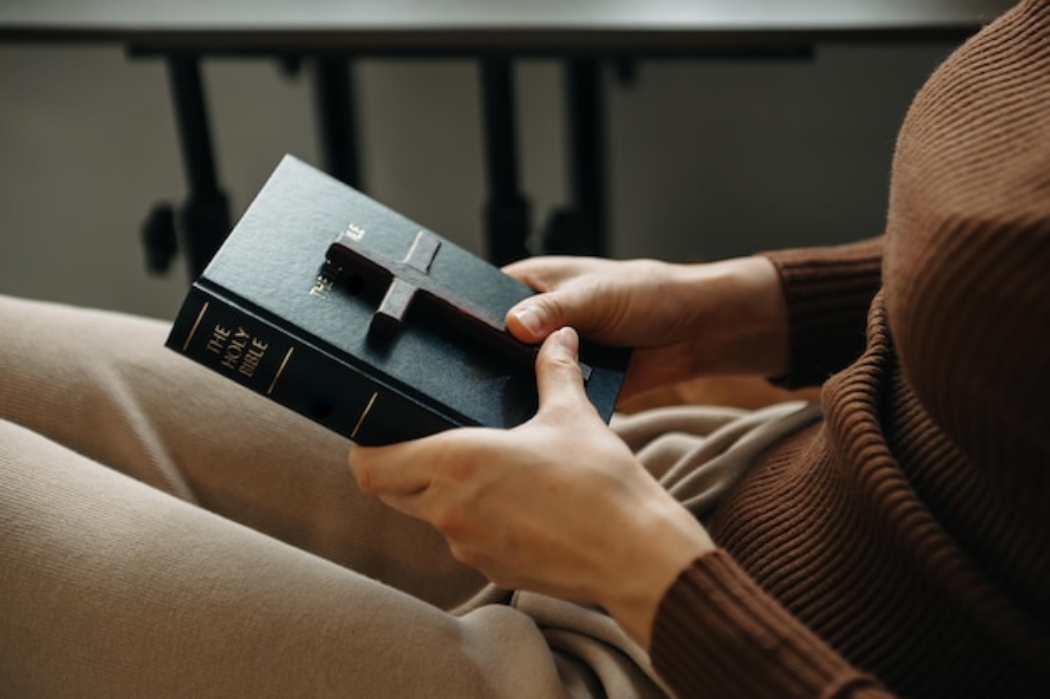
How much is the width of the bible spine located at 297,372?
(A) 9.4 centimetres
(B) 4.2 centimetres
(C) 2.8 centimetres
(D) 6.3 centimetres
C
Straight-line distance, the dark wood cross located at 426,297 to the bible spine located at 297,372?
(A) 7.8 centimetres
(B) 4.6 centimetres
(C) 2.7 centimetres
A
What's the range from the camera to the bible spine located at 297,372?
(A) 74.2 centimetres
(B) 160.2 centimetres
(C) 109.0 centimetres
A
